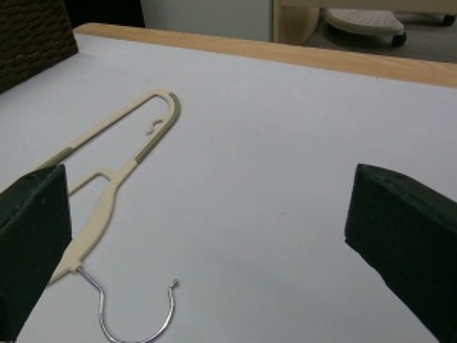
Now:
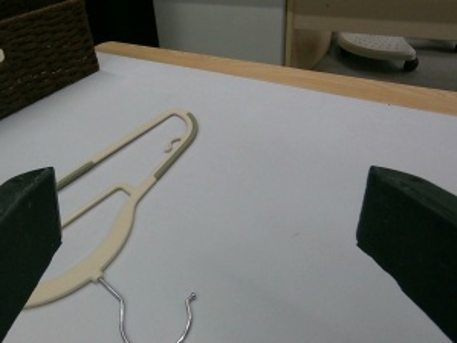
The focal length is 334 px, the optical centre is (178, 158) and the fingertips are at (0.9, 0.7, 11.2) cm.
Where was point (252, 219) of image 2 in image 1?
[237, 201]
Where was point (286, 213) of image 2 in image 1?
[273, 193]
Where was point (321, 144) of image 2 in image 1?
[308, 121]
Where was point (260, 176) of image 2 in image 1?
[245, 156]
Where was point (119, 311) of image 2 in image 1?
[98, 302]
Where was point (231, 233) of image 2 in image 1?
[215, 216]
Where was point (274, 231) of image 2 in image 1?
[260, 213]
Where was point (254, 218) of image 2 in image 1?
[239, 199]
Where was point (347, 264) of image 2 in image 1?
[336, 243]
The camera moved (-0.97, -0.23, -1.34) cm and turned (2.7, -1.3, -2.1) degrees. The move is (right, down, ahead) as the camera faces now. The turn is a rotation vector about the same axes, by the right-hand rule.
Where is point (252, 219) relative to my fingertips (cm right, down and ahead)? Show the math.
Same point in image 1: (237, 201)
Lens distortion: small
Corrected for the turn = (237, 201) rotated by (-2.7, 1.3, 2.1) degrees = (243, 220)
Shift in x = 243 - 252 = -9 px, too small to triangulate
Depth by eye ≈ 26.6 cm
Right of the camera = (x - centre x) * depth / focal length = (252 - 178) * 26.6 / 334 = 5.9 cm
Down from the camera = (y - centre y) * depth / focal length = (219 - 158) * 26.6 / 334 = 4.9 cm
Offset = (right, down, depth) - fingertips = (5.9, 4.9, 26.6) - (0.9, 0.7, 11.2) = (5.0, 4.2, 15.4) cm
Is that point where the fingertips would close? no
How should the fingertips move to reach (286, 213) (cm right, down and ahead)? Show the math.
Same point in image 1: (273, 193)
Lens distortion: small
Corrected for the turn = (273, 193) rotated by (-2.7, 1.3, 2.1) degrees = (280, 213)
Shift in x = 280 - 286 = -6 px, too small to triangulate
Depth by eye ≈ 26.5 cm
Right of the camera = (x - centre x) * depth / focal length = (286 - 178) * 26.5 / 334 = 8.6 cm
Down from the camera = (y - centre y) * depth / focal length = (213 - 158) * 26.5 / 334 = 4.4 cm
Offset = (right, down, depth) - fingertips = (8.6, 4.4, 26.5) - (0.9, 0.7, 11.2) = (7.7, 3.7, 15.3) cm
Is that point where the fingertips would close? no
